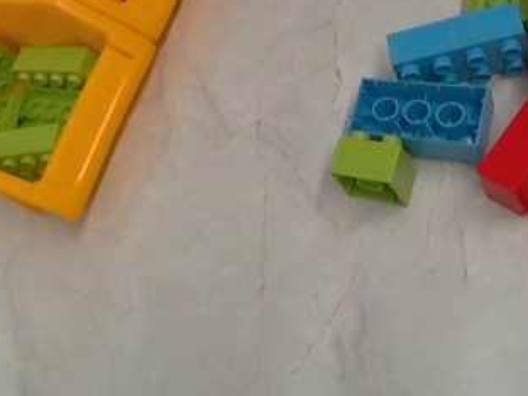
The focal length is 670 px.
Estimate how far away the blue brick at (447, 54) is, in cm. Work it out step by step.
Actual span ≈ 6.2 cm
Edge pixels: (394, 68), (525, 36)
Apparent span = √((525 − 394)² + (68 − 36)²) = 135 px
Depth = focal length × actual span / apparent span = 670 × 6.2 / 135 = 30.8 cm
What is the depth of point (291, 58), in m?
0.400
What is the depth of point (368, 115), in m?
0.336
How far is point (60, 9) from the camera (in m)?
0.402
